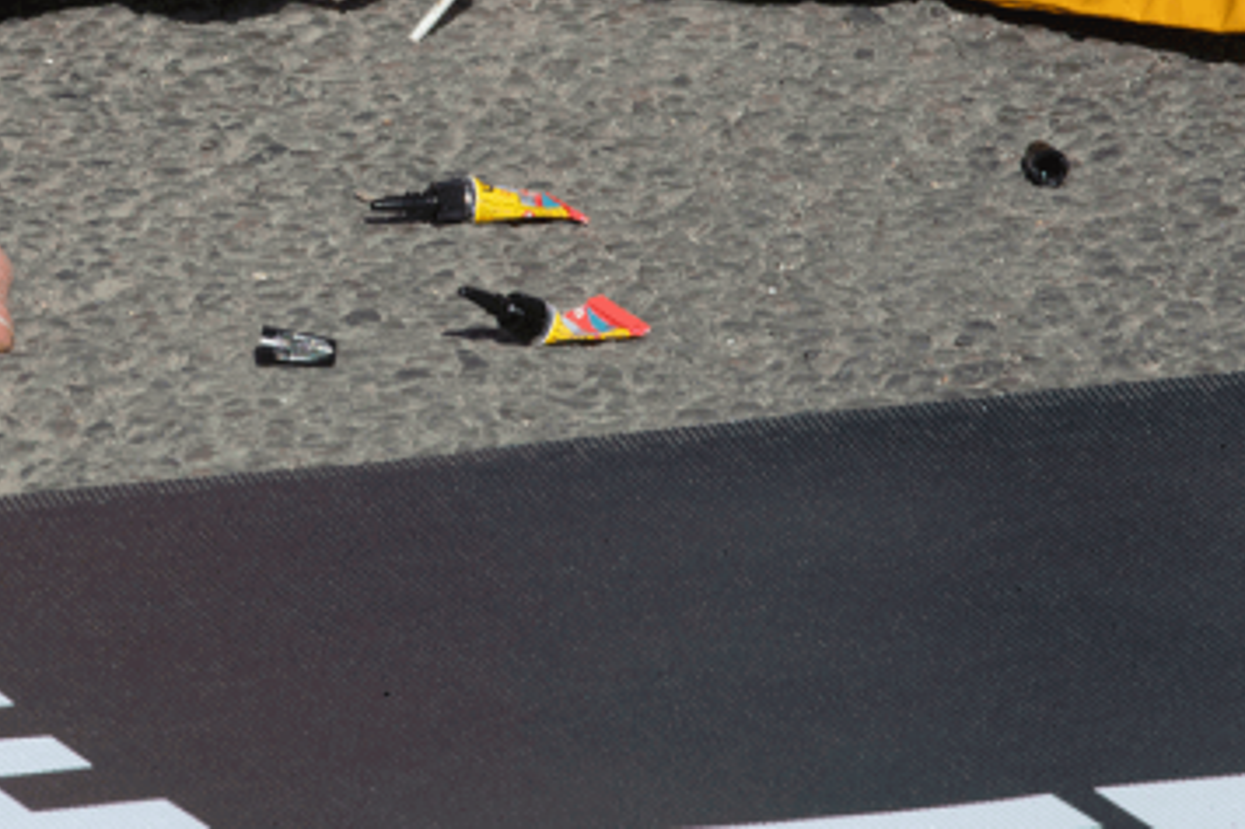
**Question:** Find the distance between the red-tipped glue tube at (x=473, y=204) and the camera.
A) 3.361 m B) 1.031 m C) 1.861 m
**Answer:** B

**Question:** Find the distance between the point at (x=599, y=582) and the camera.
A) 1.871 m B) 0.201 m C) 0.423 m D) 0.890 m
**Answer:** D

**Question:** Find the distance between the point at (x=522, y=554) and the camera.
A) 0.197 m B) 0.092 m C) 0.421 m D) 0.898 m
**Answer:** D

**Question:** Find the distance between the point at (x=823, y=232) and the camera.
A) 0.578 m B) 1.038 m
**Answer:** B

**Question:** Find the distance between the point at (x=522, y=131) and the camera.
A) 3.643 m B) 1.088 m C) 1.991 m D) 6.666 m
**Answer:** B

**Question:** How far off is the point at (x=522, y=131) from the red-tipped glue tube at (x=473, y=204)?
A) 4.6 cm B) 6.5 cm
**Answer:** B

